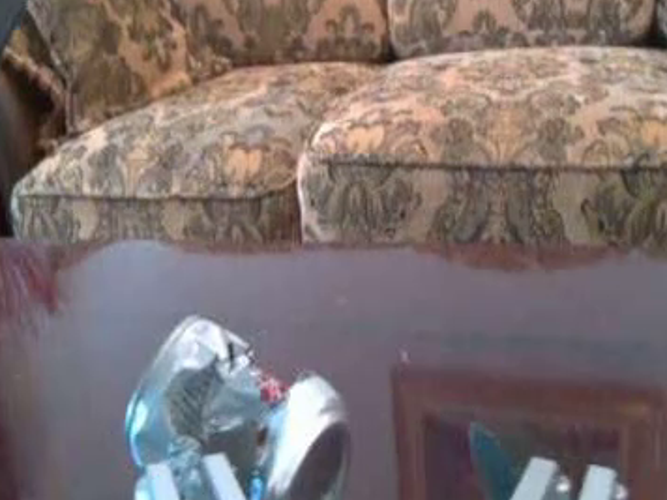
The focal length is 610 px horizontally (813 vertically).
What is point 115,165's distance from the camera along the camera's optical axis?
97.4 cm

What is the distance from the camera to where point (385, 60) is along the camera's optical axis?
1377 millimetres

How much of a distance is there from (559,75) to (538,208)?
0.276 metres

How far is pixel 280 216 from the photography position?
88.1cm

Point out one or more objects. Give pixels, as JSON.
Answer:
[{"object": "crumpled bottle", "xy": [214, 397]}]

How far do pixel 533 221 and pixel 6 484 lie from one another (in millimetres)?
623

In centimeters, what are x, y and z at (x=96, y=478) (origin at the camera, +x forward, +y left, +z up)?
(28.2, 11.1, -8.0)

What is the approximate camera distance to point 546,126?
0.780m

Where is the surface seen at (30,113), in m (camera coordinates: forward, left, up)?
(1.099, 0.553, 0.188)

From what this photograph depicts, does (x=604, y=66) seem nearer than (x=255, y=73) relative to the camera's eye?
Yes

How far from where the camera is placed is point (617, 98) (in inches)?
32.15

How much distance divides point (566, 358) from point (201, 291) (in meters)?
0.241

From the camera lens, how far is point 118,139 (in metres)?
1.013

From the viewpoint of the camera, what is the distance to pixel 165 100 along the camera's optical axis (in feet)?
3.954

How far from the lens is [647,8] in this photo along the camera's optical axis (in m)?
1.200

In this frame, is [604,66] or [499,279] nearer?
[499,279]

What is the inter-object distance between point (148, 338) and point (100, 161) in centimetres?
68.1

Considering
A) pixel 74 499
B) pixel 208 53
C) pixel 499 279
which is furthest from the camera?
pixel 208 53
